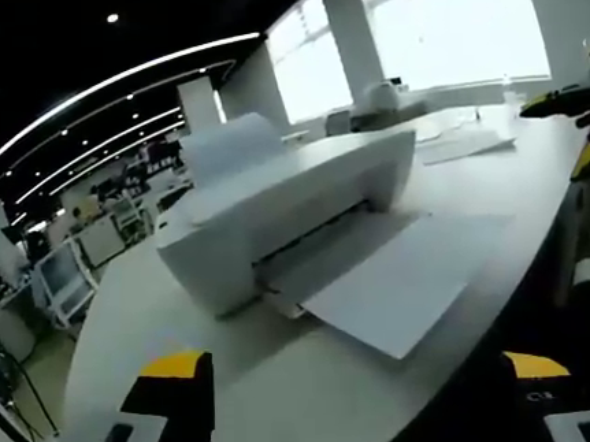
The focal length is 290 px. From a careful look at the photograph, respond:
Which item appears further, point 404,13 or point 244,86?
point 244,86

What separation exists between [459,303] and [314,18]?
4038 mm

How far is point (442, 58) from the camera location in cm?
207.2

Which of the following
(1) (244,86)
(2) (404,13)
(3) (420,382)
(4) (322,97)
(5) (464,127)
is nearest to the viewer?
(3) (420,382)

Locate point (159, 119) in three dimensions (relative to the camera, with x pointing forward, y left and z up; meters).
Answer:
(5.664, 3.110, 2.204)

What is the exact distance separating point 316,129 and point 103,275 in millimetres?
3879

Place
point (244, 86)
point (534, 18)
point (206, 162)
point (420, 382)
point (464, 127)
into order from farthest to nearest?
point (244, 86) > point (534, 18) > point (464, 127) > point (206, 162) > point (420, 382)

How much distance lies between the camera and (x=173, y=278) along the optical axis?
612mm

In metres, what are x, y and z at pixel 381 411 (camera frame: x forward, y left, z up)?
(0.184, -0.061, -0.151)

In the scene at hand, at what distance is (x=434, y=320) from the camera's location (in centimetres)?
19.2

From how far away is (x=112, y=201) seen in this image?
4712 mm

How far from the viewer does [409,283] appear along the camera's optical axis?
25.6 cm

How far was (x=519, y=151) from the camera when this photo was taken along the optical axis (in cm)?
56.3

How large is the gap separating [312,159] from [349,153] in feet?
0.201

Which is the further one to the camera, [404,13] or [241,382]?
[404,13]

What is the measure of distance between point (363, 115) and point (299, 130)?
231.6cm

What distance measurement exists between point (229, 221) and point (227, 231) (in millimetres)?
13

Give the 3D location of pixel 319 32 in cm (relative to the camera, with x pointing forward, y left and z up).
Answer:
(323.1, -21.6, 249.9)

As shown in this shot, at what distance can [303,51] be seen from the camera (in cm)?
368.6

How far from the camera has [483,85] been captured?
1.857m

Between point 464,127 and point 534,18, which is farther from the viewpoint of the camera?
point 534,18

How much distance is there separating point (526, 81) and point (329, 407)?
8.056 feet

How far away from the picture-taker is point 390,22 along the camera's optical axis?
2.308 metres
